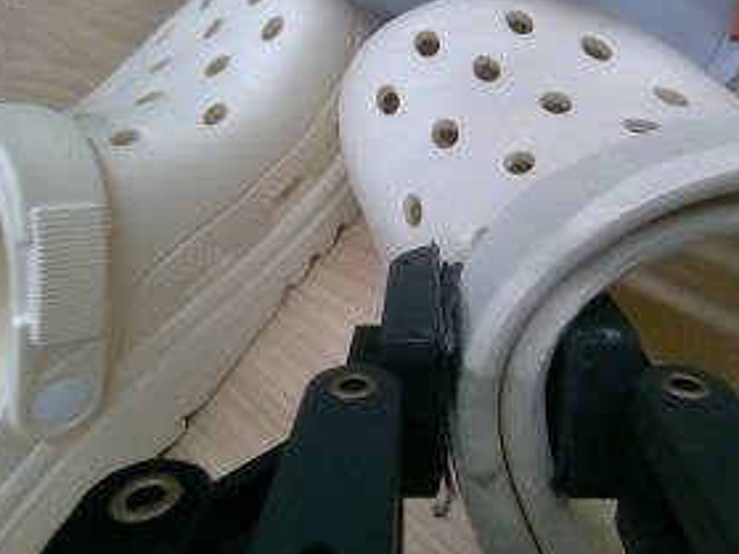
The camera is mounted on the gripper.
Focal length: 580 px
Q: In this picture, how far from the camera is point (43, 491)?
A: 18.6 cm.
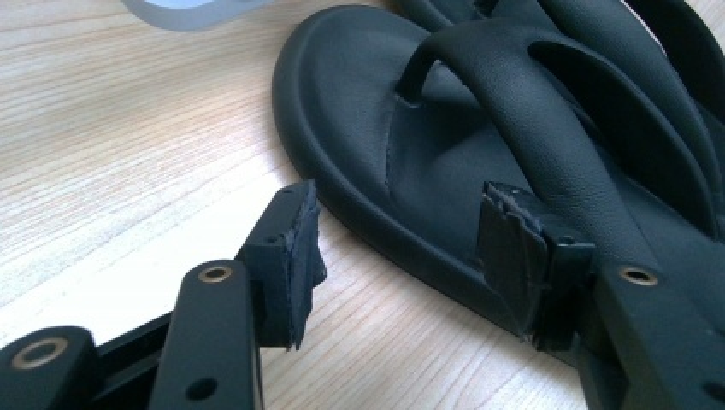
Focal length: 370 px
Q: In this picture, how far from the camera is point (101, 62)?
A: 14.8 cm.
